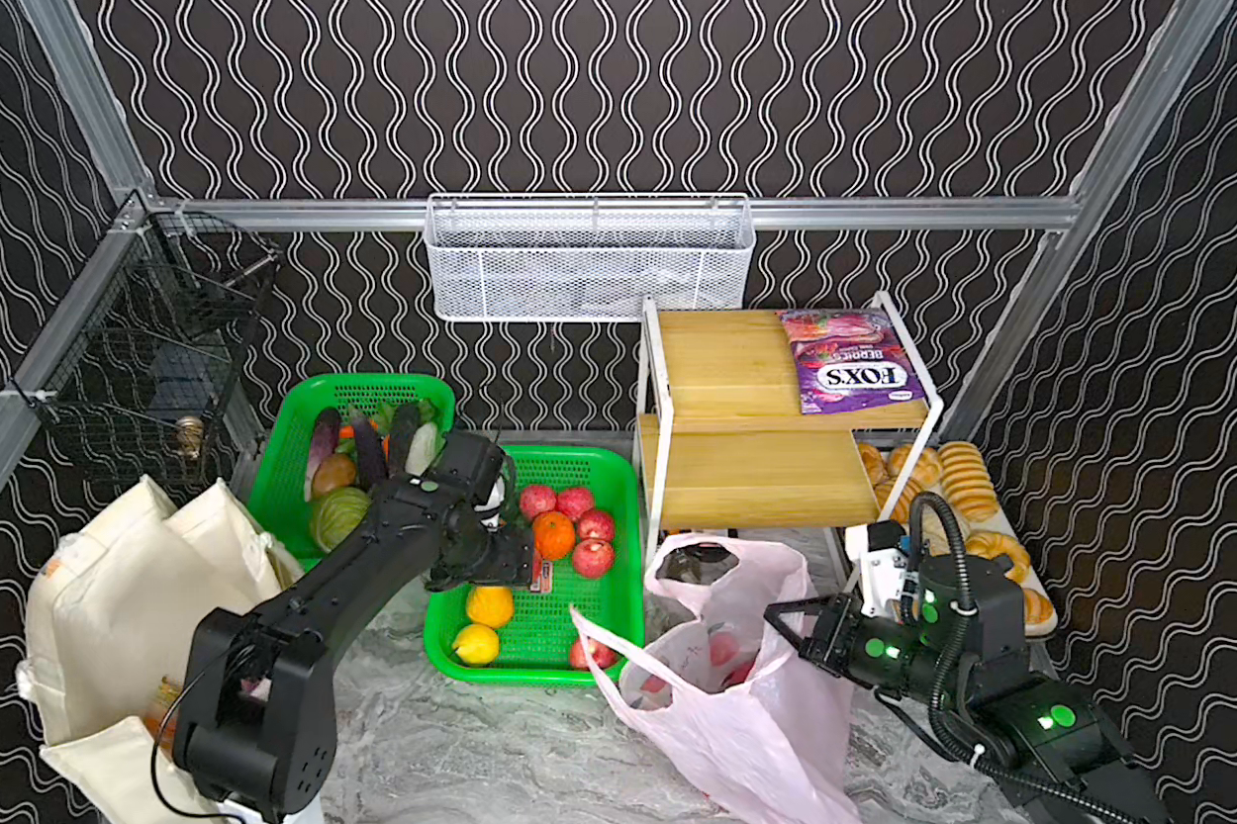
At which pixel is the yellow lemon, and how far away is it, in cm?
(476, 643), 92.9 cm
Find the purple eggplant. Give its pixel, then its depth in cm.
(326, 437), 117.3 cm
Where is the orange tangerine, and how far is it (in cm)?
(555, 531), 103.0 cm
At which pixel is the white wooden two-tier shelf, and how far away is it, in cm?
(748, 422), 79.0 cm
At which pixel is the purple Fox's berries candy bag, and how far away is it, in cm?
(846, 360), 79.8 cm
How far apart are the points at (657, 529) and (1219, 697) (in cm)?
59.2
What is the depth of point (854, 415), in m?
0.785
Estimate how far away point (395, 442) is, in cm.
113.5
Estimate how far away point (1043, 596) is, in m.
1.006
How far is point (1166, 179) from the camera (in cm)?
82.9
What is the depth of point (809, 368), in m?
0.803
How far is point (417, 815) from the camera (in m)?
0.854
